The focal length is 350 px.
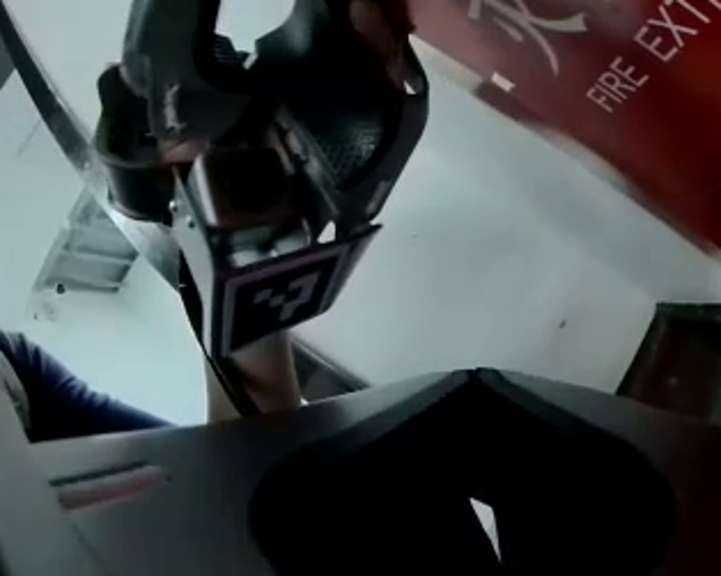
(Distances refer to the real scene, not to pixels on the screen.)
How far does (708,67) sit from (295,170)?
17.3cm

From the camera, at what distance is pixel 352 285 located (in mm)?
479

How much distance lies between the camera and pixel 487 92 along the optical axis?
241 mm

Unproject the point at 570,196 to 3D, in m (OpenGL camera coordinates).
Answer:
(0.214, 0.090, -0.303)

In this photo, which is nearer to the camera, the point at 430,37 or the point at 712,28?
the point at 712,28

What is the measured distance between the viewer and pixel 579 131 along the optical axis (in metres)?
0.17

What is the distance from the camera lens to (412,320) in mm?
464

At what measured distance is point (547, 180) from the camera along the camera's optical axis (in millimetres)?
306

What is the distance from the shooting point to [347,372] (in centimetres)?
48.0

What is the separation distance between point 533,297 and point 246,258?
0.41 meters

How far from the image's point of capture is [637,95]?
10.9 centimetres

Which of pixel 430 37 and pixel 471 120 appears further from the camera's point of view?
pixel 471 120

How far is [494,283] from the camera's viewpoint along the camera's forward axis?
1.446 feet

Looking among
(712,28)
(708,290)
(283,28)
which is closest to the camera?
(712,28)

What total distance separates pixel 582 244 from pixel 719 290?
0.618 feet

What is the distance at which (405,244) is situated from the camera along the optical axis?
46.5 centimetres

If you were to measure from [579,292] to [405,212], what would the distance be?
0.27 meters

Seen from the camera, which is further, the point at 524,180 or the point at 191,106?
the point at 524,180

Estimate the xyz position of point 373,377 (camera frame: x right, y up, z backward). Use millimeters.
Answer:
(14, -118, -474)

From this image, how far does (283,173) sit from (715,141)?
7.78 inches

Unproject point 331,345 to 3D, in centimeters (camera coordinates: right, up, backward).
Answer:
(-3.8, -7.6, -48.4)

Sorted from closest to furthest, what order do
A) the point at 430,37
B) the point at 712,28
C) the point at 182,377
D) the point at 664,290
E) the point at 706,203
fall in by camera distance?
the point at 712,28, the point at 706,203, the point at 430,37, the point at 664,290, the point at 182,377

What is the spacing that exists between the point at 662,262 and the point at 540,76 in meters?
0.29
